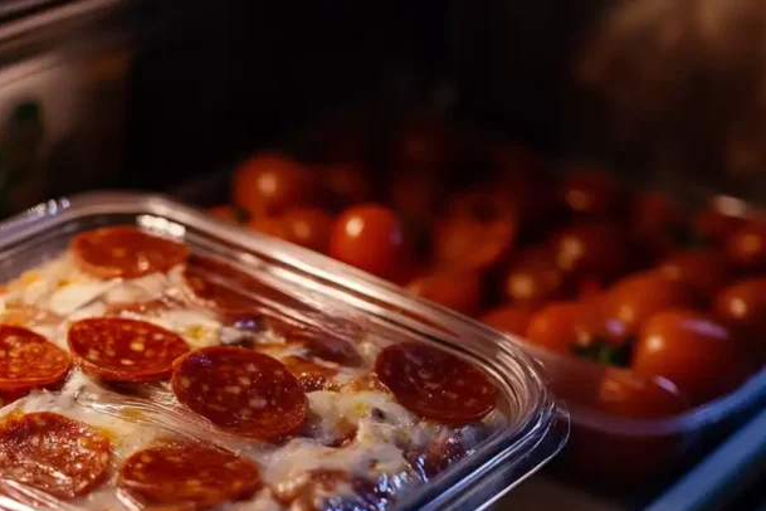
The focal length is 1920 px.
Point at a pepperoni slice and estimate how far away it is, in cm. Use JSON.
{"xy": [188, 475], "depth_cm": 47.9}
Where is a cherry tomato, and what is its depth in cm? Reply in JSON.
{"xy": [691, 355], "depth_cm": 59.3}
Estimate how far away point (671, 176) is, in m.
0.774
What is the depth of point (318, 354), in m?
0.545
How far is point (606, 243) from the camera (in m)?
0.680
